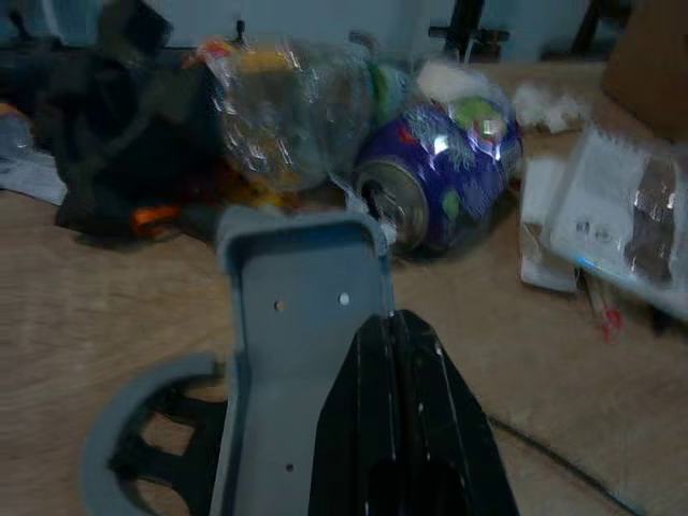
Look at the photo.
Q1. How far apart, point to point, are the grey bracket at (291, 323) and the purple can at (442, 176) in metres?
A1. 0.122 metres

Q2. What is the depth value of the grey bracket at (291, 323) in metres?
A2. 0.122 metres

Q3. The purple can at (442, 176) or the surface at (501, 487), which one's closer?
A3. the surface at (501, 487)

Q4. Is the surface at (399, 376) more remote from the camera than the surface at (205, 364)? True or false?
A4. false

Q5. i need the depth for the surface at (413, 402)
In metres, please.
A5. 0.074 metres

